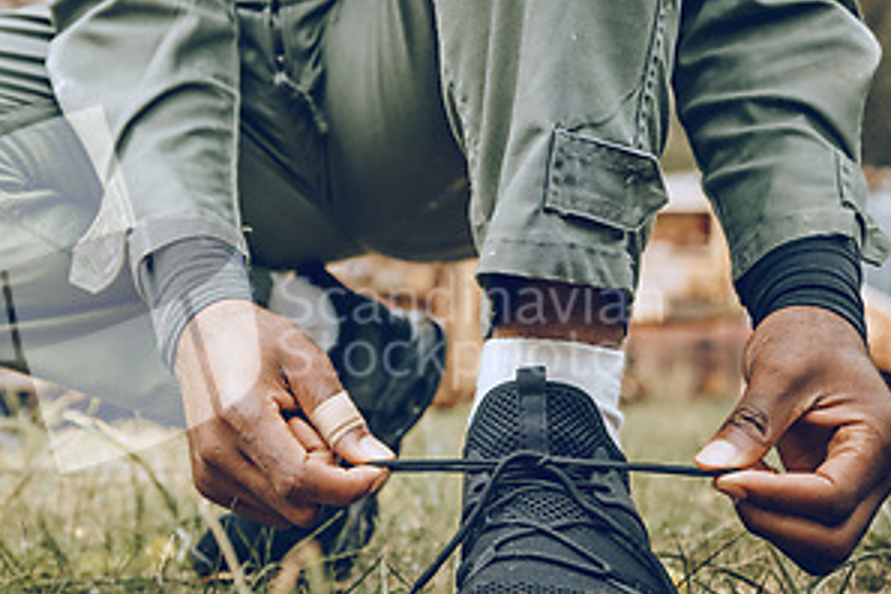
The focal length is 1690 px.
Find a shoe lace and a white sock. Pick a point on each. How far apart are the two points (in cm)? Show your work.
Shoe lace: at (529, 478), depth ≈ 87.6 cm
White sock: at (562, 370), depth ≈ 87.9 cm
Offset in the image plane ≈ 5.9 cm
Depth offset = 87.9 − 87.6 = 0.3 cm
Straight-line distance = √(offset in the image plane² + depth offset²) = √(5.9² + 0.3²) = 5.9 cm
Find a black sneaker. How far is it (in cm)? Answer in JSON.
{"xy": [559, 583], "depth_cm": 83.3}
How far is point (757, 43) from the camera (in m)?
0.97
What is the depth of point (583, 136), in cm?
85.5
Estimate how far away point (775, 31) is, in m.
0.97
